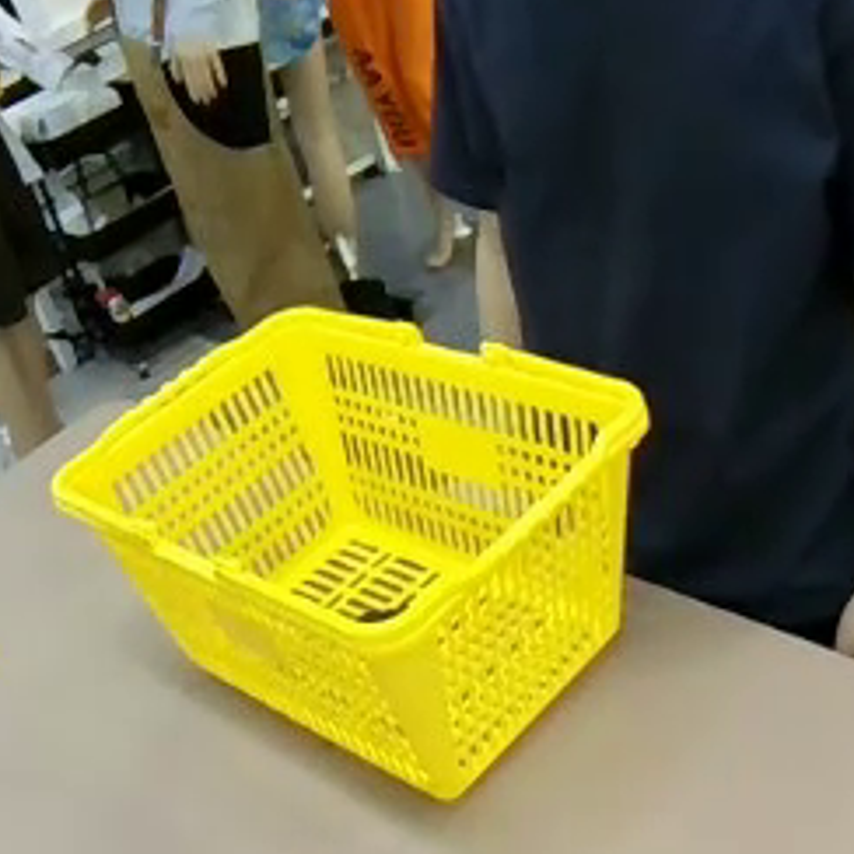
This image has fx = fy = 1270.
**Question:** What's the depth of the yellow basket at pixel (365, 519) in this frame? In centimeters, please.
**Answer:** 103.4 centimeters

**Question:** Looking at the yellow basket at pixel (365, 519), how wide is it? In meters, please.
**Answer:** 0.367 meters

